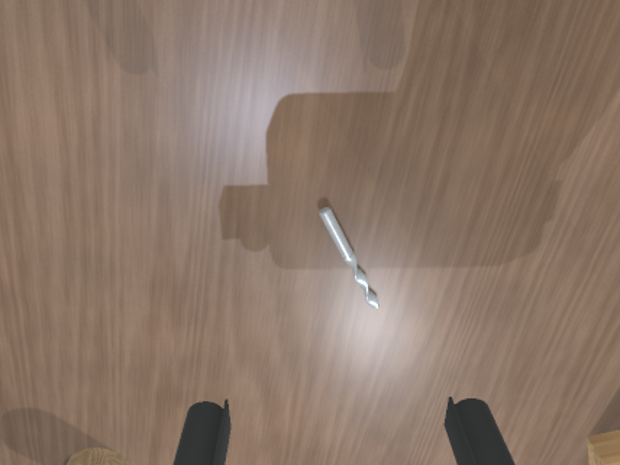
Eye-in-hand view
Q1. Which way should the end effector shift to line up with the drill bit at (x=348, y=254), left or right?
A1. right

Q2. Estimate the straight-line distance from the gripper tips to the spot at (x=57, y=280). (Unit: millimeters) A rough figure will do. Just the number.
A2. 166

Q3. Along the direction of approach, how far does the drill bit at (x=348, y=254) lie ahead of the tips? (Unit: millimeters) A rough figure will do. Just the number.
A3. 87

